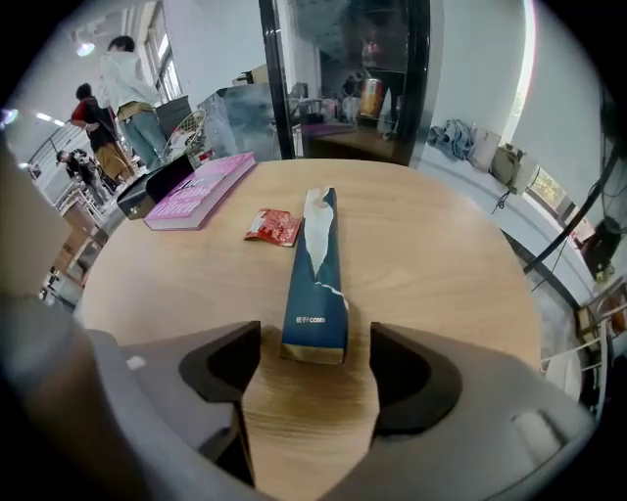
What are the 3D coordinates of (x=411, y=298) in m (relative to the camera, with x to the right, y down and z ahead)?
(0.088, 0.043, 0.114)

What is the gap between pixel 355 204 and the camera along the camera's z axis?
0.199 meters

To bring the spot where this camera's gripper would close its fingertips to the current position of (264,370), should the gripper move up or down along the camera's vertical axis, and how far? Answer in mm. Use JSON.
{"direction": "down", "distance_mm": 36}

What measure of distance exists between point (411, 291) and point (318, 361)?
0.102 meters

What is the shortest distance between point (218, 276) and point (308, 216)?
0.372 ft

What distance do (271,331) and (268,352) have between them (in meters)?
0.017

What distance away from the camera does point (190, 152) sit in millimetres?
754

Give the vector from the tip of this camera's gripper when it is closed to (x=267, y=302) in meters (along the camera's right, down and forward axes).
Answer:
(-0.033, -0.007, 0.016)

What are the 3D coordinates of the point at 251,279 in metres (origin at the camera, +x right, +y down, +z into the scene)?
(-0.061, 0.028, 0.137)

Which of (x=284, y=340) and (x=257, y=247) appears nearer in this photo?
(x=284, y=340)

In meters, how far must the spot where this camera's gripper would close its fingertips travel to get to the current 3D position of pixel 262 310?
0.039

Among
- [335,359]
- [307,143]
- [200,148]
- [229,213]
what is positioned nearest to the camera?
[335,359]

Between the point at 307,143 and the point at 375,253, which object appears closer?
the point at 375,253

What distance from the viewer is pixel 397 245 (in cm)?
15.1

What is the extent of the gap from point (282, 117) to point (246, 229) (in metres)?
0.387

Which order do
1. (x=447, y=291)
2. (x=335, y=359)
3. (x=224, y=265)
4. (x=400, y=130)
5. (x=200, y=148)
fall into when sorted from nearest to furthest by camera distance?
(x=335, y=359)
(x=447, y=291)
(x=224, y=265)
(x=400, y=130)
(x=200, y=148)

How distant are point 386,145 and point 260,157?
121.5cm

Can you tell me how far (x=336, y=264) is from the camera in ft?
0.365

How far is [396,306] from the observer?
112 millimetres

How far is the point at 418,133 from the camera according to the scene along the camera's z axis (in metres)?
0.237

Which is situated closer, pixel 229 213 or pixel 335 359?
pixel 335 359

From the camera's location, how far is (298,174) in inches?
10.50

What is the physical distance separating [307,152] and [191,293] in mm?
505

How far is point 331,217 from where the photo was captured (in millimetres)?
135

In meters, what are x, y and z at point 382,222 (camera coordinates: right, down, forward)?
(0.086, -0.035, 0.173)

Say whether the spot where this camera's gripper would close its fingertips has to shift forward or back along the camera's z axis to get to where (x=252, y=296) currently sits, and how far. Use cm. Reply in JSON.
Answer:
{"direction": "forward", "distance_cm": 2.0}

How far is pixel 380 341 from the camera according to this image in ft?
0.221
